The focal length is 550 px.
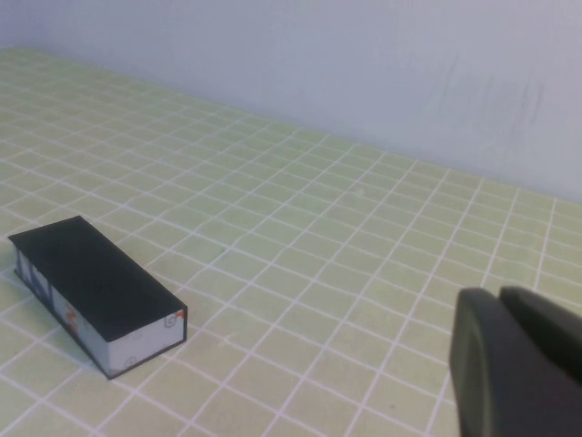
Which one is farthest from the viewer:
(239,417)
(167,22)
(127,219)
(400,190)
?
(167,22)

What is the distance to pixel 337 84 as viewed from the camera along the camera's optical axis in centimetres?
85.8

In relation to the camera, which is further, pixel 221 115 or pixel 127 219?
pixel 221 115

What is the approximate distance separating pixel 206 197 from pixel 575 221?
19.27 inches

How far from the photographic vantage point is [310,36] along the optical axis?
0.838 meters

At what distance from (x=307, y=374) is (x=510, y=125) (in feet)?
1.663

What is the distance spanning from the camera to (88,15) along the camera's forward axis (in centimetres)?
100.9

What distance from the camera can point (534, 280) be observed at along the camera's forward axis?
0.613 m

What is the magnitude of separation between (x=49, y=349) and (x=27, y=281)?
80 mm

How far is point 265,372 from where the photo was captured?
45.4 cm

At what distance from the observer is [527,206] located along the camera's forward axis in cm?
77.0

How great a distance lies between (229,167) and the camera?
77.4cm

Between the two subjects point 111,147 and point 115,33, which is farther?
point 115,33

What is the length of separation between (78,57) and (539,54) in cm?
81.5

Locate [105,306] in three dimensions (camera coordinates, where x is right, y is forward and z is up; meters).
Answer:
(-0.144, 0.433, -0.059)

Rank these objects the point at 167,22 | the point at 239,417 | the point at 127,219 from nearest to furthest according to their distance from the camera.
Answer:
the point at 239,417 < the point at 127,219 < the point at 167,22

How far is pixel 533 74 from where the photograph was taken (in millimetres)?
728

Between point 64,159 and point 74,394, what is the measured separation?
41.2 cm

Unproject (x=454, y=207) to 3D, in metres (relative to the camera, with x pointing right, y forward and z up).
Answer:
(0.222, 0.744, 0.031)

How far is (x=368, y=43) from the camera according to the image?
805mm

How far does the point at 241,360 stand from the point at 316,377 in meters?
0.064

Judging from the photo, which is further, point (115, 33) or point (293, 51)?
point (115, 33)

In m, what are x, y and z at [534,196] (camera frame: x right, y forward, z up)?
(0.351, 0.797, 0.049)
